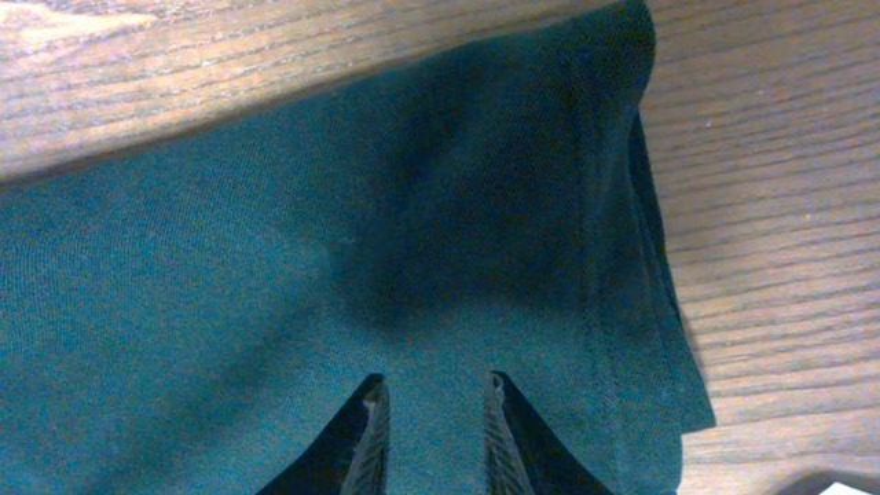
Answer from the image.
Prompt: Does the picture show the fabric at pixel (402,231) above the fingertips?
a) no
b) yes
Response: b)

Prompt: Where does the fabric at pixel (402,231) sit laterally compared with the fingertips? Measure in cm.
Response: 1.0 centimeters left

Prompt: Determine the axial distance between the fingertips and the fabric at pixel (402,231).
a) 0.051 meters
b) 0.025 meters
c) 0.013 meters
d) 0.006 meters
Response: a)

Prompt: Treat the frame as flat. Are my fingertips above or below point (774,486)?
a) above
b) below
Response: a)

